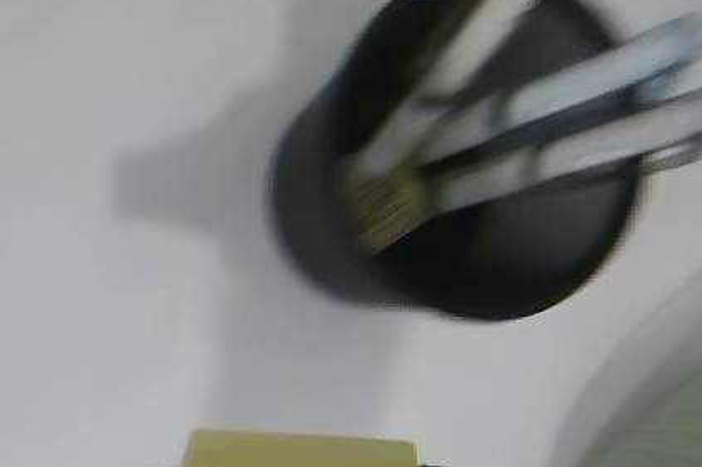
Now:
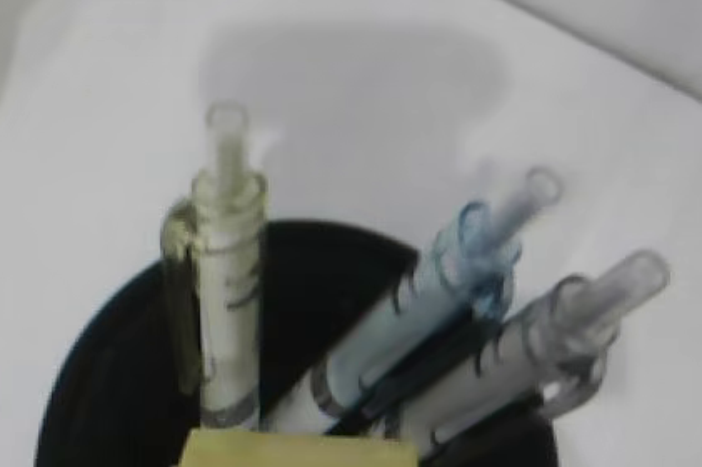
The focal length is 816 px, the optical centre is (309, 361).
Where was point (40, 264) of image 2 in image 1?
out of view
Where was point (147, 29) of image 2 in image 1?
out of view
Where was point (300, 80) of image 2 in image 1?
out of view
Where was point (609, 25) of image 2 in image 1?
out of view
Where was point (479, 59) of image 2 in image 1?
out of view
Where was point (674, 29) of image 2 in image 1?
out of view
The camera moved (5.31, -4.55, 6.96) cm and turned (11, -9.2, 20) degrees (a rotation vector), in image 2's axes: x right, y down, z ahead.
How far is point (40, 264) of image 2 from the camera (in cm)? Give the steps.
Same point in image 1: out of view, so can't triangulate
Estimated depth ≈ 22.2 cm
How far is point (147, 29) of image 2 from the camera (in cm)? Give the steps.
Same point in image 1: out of view, so can't triangulate
Estimated depth ≈ 23.6 cm
